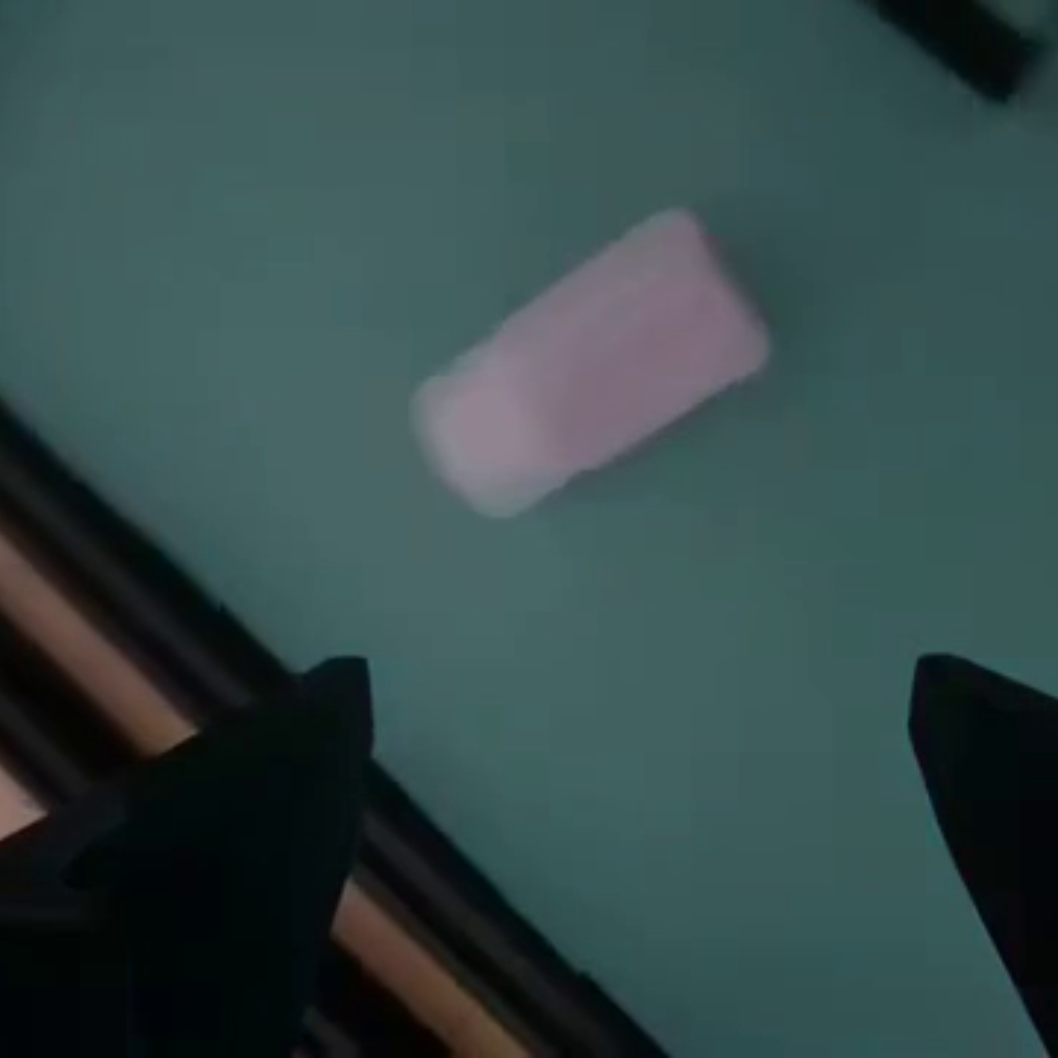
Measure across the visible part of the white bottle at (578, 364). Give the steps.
Real span ≈ 3.7 cm
Endpoints: (535, 295), (631, 449)
Span in the image = √((631 − 535)² + (449 − 295)²) = 181 px
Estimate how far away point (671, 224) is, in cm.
17.8
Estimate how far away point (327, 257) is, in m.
0.211
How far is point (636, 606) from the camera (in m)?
0.205
